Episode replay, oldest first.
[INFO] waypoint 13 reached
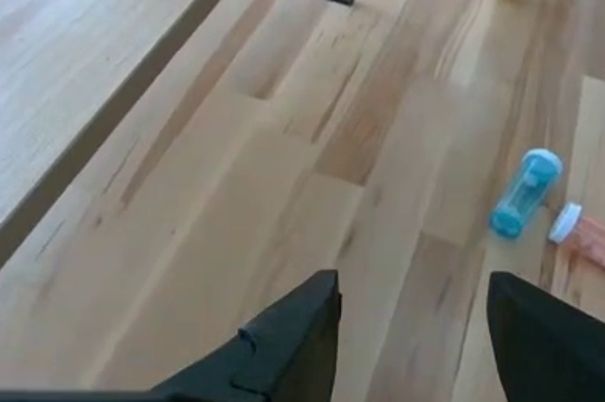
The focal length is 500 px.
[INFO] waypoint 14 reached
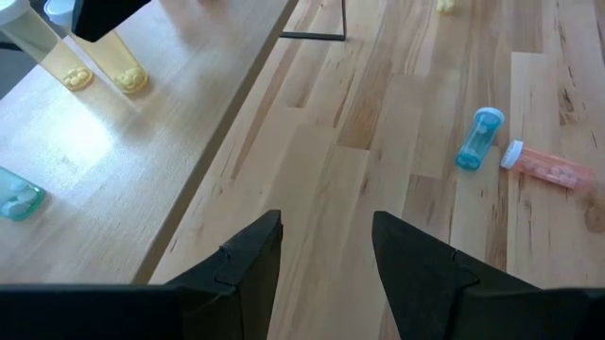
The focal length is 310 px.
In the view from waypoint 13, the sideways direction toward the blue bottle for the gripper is right.
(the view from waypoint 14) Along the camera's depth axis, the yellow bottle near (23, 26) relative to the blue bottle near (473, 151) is closer.
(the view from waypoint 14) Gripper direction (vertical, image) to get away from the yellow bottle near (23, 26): down.
